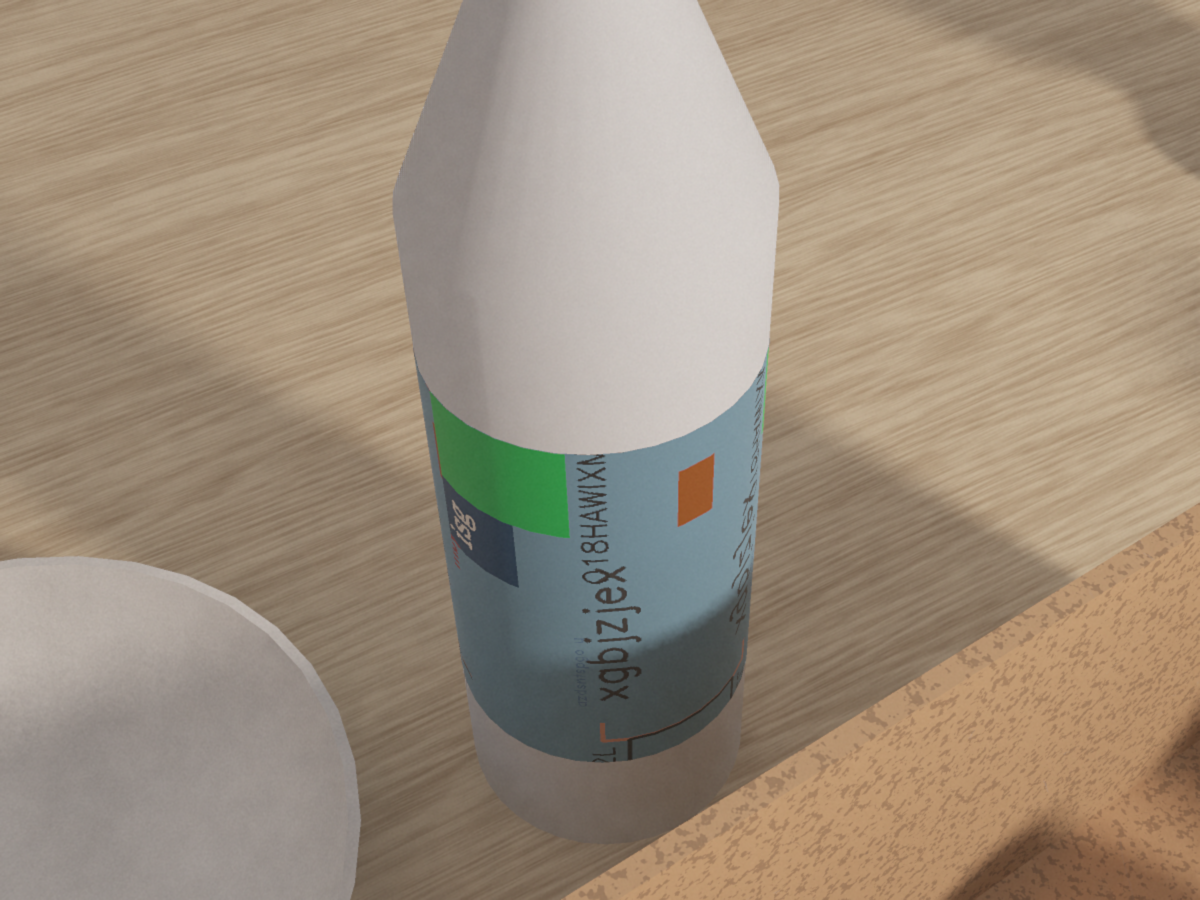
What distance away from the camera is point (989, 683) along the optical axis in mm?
300

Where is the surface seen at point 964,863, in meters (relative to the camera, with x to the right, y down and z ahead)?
(0.088, 0.100, 0.362)

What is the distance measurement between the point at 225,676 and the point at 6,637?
0.217ft

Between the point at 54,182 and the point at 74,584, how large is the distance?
261mm

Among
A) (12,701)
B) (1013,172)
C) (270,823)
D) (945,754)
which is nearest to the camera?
(945,754)

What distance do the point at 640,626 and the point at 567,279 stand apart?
9.9cm

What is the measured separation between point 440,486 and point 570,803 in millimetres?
105

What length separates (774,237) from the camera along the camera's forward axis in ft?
0.957

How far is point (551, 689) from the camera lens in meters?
0.354

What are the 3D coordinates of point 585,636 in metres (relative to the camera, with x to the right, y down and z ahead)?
(-0.003, 0.042, 0.337)

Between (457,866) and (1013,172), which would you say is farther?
(1013,172)

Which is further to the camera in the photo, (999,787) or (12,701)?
(12,701)

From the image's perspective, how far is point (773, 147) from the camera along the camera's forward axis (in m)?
0.625

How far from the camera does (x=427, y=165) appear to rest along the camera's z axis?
0.276 metres

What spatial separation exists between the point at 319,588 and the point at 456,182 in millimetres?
226

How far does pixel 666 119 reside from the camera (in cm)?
26.0

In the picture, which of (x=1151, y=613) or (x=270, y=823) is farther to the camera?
(x=270, y=823)

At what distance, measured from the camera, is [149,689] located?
0.420 m

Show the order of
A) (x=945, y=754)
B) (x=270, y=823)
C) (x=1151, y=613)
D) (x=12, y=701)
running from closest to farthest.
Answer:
(x=945, y=754) → (x=1151, y=613) → (x=270, y=823) → (x=12, y=701)

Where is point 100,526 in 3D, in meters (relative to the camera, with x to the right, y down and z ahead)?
(-0.162, 0.025, 0.487)

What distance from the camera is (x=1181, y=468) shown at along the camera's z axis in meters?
0.492

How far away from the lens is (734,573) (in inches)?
13.65

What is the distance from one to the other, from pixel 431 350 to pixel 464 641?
101 millimetres
